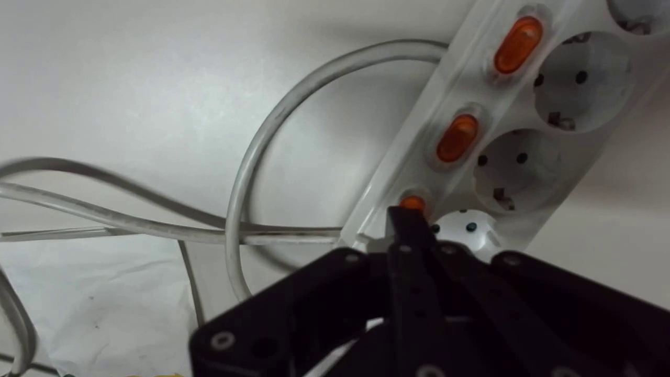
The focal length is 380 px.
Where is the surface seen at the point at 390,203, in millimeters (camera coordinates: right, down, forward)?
(25, 6, 181)

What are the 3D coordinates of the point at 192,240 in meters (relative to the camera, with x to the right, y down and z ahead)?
(-0.086, 0.030, 0.230)

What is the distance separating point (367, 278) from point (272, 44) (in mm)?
134

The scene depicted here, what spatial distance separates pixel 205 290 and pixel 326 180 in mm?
122

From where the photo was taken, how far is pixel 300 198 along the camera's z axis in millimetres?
234

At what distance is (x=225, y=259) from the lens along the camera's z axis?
9.26 inches

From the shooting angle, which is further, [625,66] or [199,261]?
[199,261]

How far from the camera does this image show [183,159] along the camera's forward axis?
22.6 centimetres

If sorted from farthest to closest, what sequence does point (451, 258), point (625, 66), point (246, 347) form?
point (625, 66)
point (451, 258)
point (246, 347)

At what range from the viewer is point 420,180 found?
0.176 metres

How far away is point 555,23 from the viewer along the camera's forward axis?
14.7 centimetres

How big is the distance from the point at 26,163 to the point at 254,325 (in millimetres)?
224

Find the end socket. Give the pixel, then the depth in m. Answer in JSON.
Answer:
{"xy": [469, 229], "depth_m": 0.193}

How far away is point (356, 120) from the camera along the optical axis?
21.1cm

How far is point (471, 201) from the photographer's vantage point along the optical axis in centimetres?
18.1

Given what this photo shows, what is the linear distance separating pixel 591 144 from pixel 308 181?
14.2cm

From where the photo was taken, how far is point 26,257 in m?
0.253

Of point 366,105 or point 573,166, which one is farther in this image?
point 366,105
